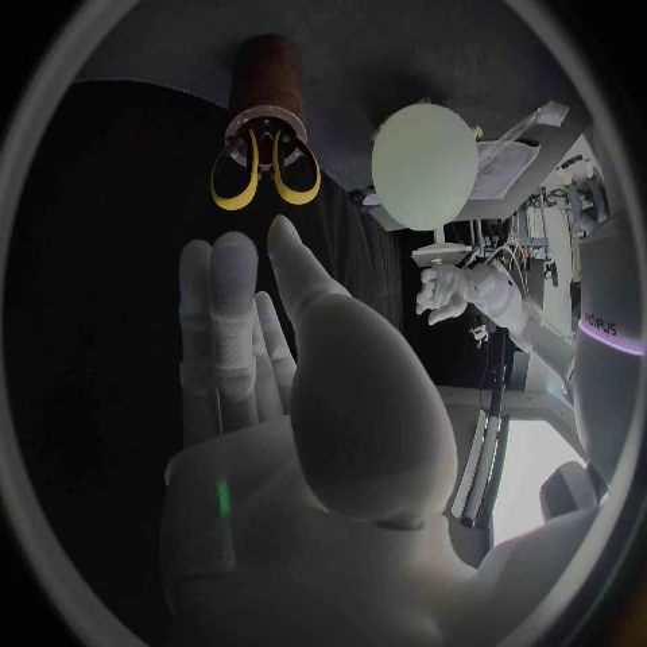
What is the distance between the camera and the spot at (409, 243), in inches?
Somewhere near 96.8 inches.

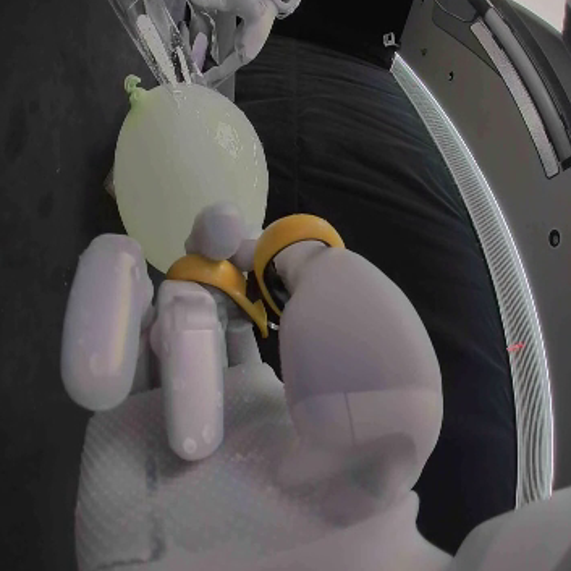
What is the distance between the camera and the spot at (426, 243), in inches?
Somewhere near 42.3 inches.

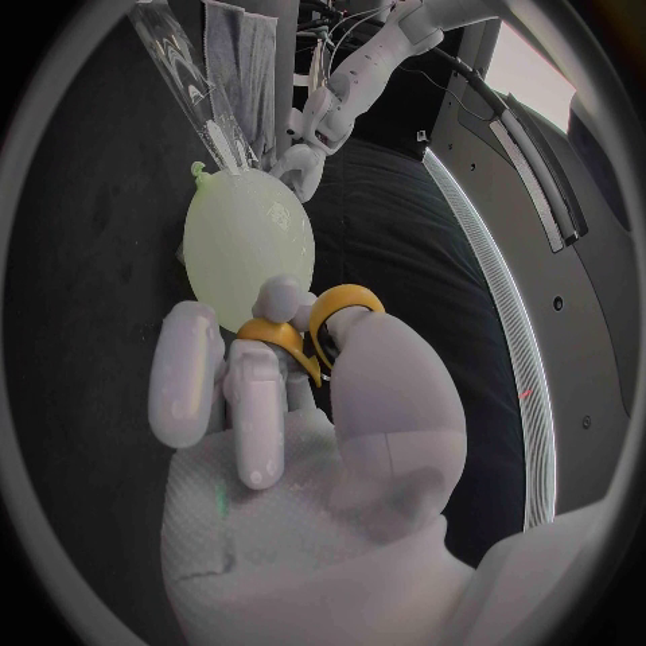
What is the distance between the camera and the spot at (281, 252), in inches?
Somewhere near 6.5 inches.

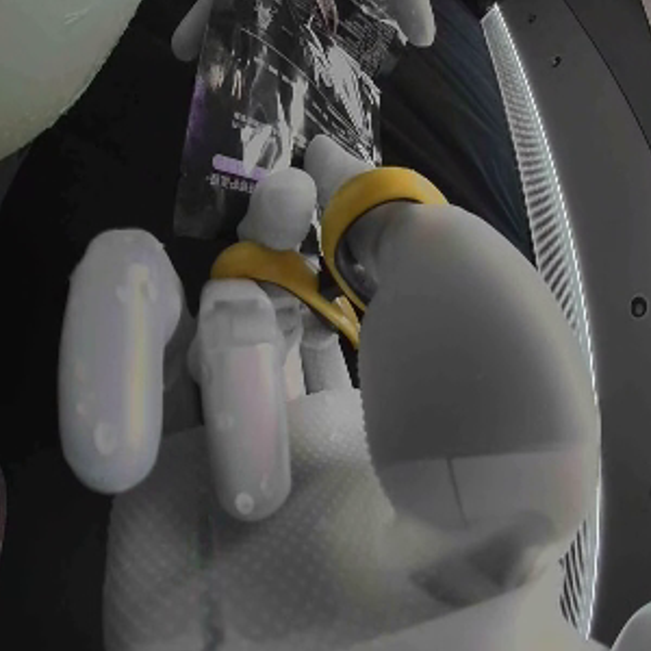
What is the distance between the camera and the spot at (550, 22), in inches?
Somewhere near 46.6 inches.

